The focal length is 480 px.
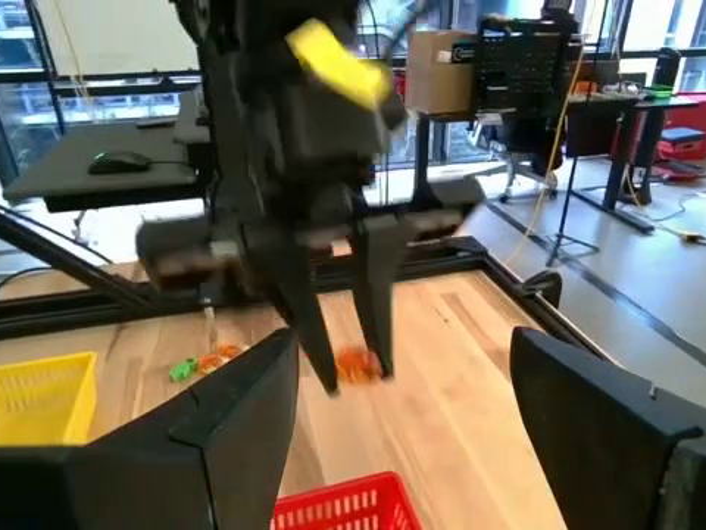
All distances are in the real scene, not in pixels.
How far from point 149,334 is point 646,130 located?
357.3 centimetres

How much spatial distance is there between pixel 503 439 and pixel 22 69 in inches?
141.38

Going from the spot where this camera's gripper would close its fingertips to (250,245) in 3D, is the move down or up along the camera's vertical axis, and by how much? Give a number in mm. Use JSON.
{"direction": "up", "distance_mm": 28}

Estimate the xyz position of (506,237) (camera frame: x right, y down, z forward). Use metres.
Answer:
(0.948, -0.167, 2.907)

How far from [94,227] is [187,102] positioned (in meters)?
1.913

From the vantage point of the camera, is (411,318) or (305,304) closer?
(305,304)

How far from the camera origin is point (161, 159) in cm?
108.1

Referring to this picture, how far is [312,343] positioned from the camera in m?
0.235

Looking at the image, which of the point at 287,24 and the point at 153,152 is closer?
the point at 287,24

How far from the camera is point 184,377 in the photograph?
54.4 centimetres

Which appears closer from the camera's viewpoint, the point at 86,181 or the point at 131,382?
the point at 131,382

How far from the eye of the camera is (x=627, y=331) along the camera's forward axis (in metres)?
2.038

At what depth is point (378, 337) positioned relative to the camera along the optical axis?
0.239 metres

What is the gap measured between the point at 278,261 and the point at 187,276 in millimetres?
59

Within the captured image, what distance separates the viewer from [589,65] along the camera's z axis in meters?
2.609

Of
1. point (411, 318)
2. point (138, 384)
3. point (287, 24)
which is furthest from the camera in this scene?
point (411, 318)

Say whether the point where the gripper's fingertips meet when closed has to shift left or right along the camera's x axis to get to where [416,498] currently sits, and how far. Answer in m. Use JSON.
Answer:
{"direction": "right", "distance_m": 0.041}

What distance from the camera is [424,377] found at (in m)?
0.538

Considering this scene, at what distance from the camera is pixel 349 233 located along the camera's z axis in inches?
10.31

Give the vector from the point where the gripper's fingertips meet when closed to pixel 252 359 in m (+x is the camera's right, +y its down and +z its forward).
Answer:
(-0.032, -0.001, -0.023)

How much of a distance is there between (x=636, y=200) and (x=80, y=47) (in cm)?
367.6

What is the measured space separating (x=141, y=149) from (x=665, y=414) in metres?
1.274

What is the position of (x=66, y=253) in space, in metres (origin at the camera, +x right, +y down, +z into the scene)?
(-0.355, -0.014, 0.597)

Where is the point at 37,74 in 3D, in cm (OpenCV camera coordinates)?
(-195.7, -118.2, 298.3)

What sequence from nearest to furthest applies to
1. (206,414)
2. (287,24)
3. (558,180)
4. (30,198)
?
(206,414), (287,24), (30,198), (558,180)

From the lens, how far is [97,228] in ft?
9.163

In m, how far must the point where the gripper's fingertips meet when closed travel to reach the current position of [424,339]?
0.502
